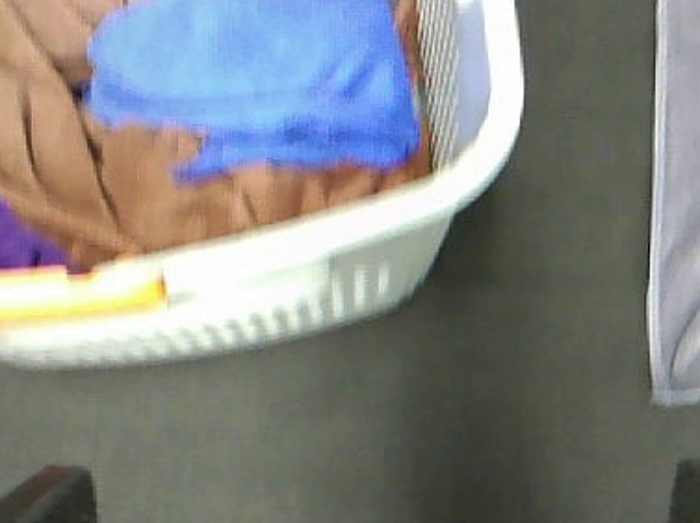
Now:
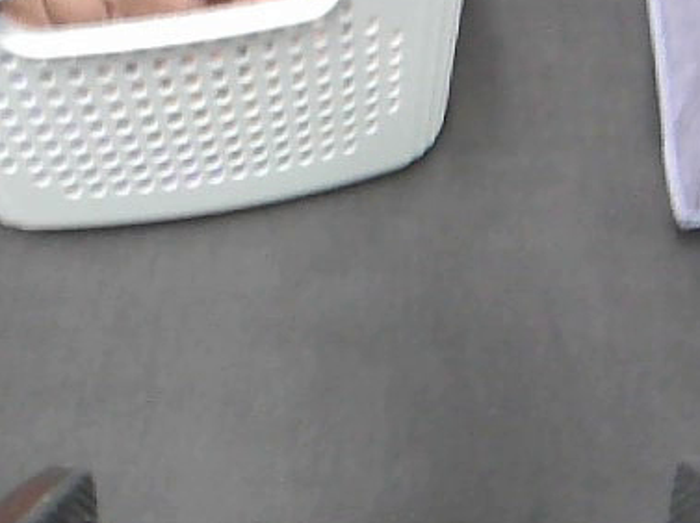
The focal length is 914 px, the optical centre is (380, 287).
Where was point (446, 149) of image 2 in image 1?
[435, 281]
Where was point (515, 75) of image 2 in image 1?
[510, 194]
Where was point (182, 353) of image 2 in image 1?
[177, 495]
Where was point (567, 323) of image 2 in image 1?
[534, 480]
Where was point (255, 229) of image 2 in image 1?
[247, 363]
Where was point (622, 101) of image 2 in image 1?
[614, 231]
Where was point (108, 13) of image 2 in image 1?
[103, 167]
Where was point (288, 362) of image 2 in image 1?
[274, 509]
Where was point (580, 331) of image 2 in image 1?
[545, 489]
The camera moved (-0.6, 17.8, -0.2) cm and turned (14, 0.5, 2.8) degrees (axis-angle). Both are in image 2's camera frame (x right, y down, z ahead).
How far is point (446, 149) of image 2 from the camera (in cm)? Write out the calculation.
Match in image 1: (435, 281)
Lens distortion: small
With the camera's turn undone = (435, 281) rotated by (-14, -0.5, -2.8) degrees = (434, 506)
Parallax in y = 506 - 149 = 357 px
Pixels from centre = 506 - 287 = 219 px
Depth = (focal length * move down - pixels from centre * move ahead) / parallax = (914 * 17.8 - 219 * (-0.2)) / 357 = (16269.2 - (-43.8)) / 357 = 16313 / 357 = 45.7 cm
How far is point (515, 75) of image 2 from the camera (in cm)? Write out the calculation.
Match in image 1: (510, 194)
Lens distortion: small
With the camera's turn undone = (510, 194) rotated by (-14, -0.5, -2.8) degrees = (503, 412)
Parallax in y = 412 - 75 = 337 px
Pixels from centre = 412 - 287 = 125 px
Depth = (focal length * move down - pixels from centre * move ahead) / parallax = (914 * 17.8 - 125 * (-0.2)) / 337 = (16269.2 - (-25)) / 337 = 16294.2 / 337 = 48.4 cm
